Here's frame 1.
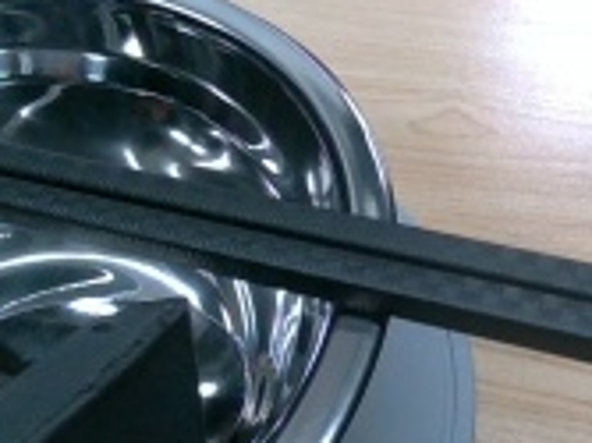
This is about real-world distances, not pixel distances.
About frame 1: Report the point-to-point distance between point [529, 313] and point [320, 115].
5.2 cm or so.
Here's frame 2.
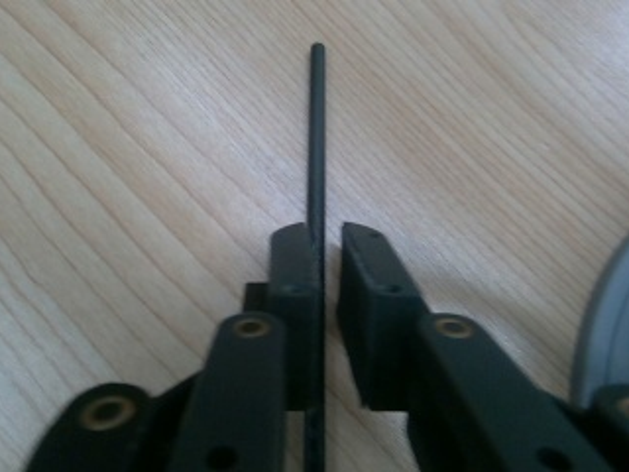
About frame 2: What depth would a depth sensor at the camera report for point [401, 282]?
Around 7.6 cm.
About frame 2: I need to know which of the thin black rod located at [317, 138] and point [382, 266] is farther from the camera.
Probably the thin black rod located at [317, 138].
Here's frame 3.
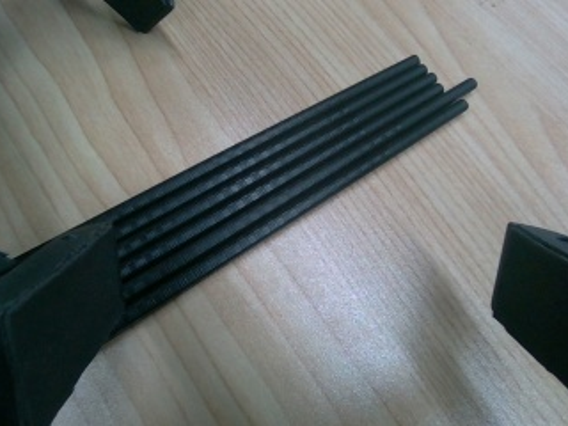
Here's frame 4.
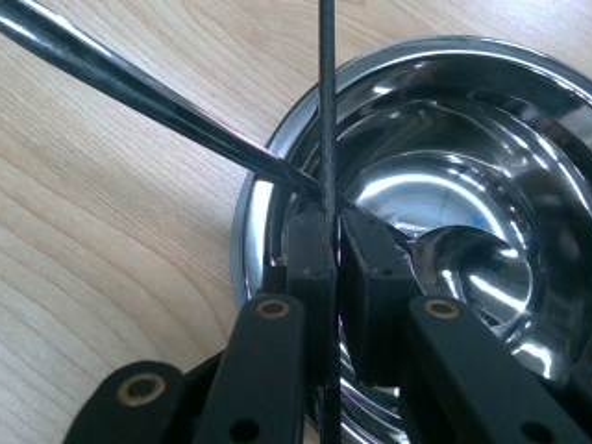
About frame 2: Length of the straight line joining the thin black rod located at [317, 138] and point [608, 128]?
Straight line: 8.6 cm.
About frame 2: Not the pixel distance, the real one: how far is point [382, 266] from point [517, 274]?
I'd say 5.6 cm.
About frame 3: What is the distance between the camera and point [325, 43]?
About 14.3 cm.
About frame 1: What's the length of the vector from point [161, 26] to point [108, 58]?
Estimated: 1.4 cm.
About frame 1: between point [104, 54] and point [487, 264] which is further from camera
Looks like point [104, 54].
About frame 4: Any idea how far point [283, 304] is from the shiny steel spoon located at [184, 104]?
Just about 5.7 cm.
